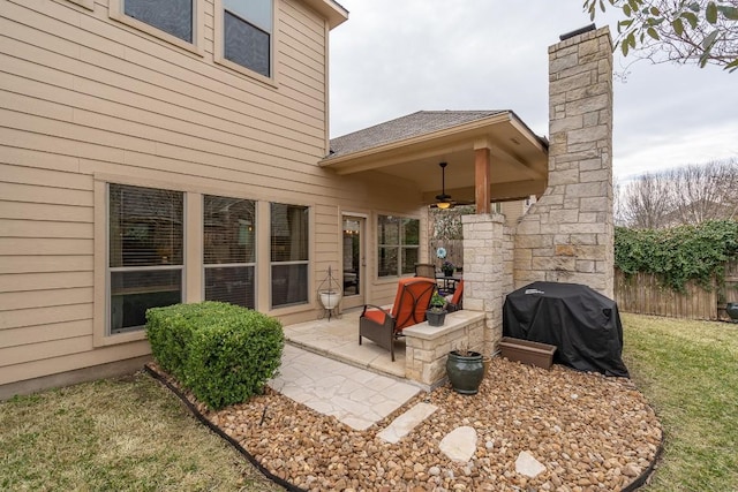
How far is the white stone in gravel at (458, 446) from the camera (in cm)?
261.1
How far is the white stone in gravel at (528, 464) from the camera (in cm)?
237.8
